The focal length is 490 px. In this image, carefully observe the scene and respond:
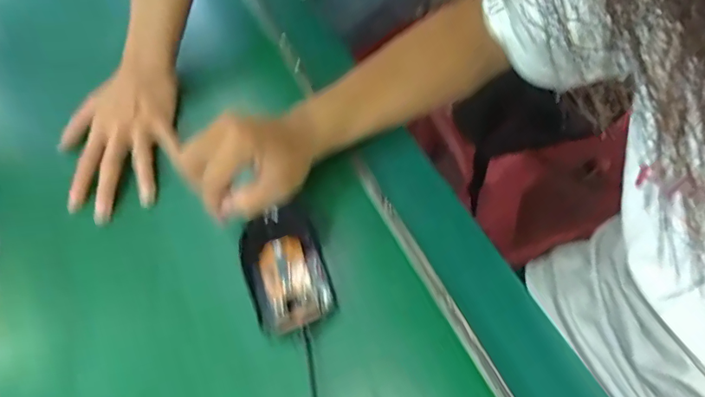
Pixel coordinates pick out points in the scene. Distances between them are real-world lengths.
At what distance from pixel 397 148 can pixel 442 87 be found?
69 millimetres

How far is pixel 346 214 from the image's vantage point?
0.436m

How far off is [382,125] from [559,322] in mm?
276

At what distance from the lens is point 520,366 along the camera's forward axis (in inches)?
16.36

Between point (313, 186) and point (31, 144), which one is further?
point (31, 144)

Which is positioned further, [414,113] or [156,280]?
[156,280]

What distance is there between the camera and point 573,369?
0.408 metres

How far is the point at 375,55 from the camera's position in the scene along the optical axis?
44.9 cm

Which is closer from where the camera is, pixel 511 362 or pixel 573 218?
pixel 511 362

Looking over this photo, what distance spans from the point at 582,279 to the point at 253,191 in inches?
13.77

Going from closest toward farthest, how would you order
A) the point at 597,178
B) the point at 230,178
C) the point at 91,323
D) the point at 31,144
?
the point at 230,178
the point at 91,323
the point at 597,178
the point at 31,144

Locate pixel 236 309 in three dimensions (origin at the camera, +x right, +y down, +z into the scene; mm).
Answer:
(-149, 142, 626)

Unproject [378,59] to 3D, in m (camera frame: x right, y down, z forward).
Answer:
(0.024, -0.127, 0.445)

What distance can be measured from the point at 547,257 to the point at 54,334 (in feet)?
1.793

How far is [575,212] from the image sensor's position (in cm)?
95.2

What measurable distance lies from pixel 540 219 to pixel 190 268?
672 mm

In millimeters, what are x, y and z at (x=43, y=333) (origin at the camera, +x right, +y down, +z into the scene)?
(-329, 143, 518)

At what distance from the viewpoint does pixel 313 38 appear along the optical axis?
0.747 m

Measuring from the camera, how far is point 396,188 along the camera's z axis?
432 mm

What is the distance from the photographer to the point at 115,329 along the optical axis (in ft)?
1.843

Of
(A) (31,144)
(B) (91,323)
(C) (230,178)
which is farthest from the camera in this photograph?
(A) (31,144)

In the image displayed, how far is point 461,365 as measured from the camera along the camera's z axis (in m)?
0.429

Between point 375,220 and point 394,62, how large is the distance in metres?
0.142
